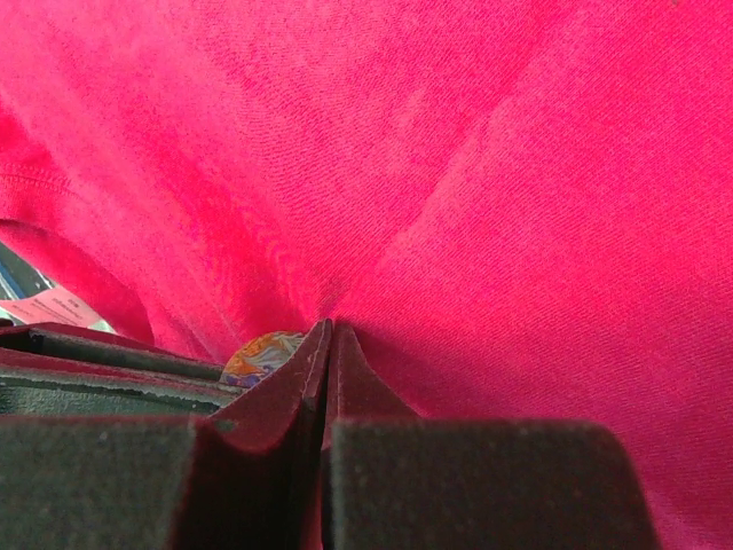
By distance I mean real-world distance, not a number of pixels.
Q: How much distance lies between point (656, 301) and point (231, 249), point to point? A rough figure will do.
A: around 12 centimetres
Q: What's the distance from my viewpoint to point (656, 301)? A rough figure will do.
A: around 9 centimetres
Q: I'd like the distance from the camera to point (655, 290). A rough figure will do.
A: around 9 centimetres
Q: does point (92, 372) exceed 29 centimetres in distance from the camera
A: no
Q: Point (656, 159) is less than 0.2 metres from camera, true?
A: yes
